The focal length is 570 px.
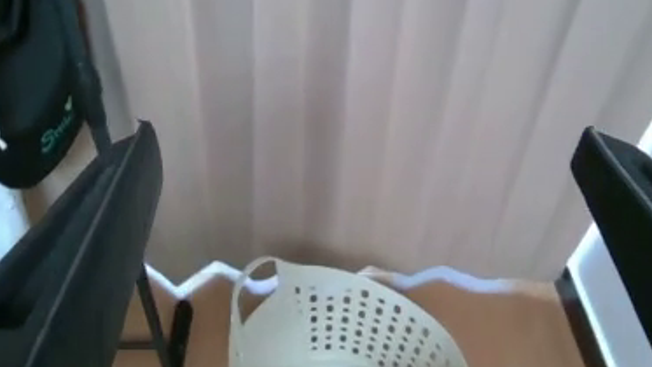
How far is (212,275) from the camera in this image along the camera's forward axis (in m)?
1.403

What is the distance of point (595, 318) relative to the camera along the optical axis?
123.2cm

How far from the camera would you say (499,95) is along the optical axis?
1.055 m

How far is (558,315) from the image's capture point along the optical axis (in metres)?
1.347

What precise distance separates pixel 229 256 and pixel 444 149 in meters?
0.596

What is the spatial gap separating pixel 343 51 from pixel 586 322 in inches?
32.24

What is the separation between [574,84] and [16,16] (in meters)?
0.925

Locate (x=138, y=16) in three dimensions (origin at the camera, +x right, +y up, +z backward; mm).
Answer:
(-307, 273, -917)

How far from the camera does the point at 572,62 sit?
1005 millimetres

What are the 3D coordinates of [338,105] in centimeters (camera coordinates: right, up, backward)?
(2.1, 14.8, -107.4)

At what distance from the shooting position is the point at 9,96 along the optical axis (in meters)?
0.771

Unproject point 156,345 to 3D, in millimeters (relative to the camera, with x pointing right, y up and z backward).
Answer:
(-348, -329, -1155)

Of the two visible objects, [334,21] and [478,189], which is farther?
[478,189]

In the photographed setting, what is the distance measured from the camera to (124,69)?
0.962 metres

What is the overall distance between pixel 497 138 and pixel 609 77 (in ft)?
0.755

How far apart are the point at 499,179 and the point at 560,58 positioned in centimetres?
30.6

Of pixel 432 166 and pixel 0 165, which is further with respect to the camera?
pixel 432 166

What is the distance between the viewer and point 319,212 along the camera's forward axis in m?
1.291

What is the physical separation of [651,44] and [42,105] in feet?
3.297

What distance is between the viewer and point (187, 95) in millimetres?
1043
